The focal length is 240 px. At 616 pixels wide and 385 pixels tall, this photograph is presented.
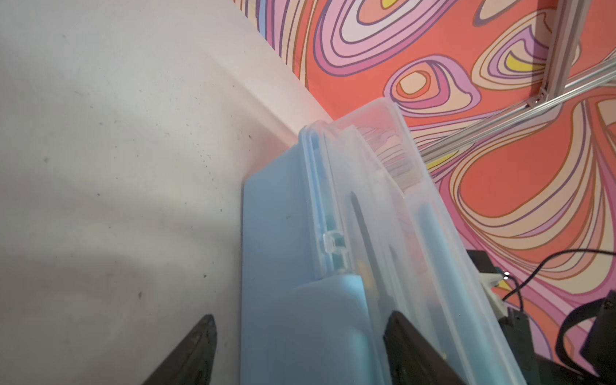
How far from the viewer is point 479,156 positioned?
692 mm

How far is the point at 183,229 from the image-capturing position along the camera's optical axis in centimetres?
14.1

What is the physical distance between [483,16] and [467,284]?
0.560 meters

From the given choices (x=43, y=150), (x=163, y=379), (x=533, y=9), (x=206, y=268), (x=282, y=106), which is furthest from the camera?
(x=533, y=9)

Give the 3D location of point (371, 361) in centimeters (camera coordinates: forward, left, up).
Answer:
(9.8, -2.5, -6.3)

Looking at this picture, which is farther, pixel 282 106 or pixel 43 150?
pixel 282 106

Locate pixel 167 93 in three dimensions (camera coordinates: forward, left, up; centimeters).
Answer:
(16.9, 10.0, 6.6)

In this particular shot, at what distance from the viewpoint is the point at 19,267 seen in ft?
0.272

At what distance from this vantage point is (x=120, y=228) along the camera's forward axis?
0.372 feet

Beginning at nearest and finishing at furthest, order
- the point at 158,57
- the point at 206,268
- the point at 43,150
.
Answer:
the point at 43,150 < the point at 206,268 < the point at 158,57

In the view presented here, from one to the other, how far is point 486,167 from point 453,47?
12.86 inches

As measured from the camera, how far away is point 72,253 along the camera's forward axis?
0.315 ft

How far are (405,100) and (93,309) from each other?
64.3 cm

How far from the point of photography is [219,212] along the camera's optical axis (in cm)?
16.8

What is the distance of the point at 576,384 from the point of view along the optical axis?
20.3 centimetres

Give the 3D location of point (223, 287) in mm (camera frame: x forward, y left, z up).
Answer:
(149, 52, -55)

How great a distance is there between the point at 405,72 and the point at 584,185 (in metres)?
0.458

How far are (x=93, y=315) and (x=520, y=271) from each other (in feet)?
2.446

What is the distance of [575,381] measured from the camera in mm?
204

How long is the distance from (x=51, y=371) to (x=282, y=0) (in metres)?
0.456

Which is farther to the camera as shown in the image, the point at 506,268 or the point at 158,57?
the point at 506,268

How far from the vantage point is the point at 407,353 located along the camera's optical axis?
0.079 m
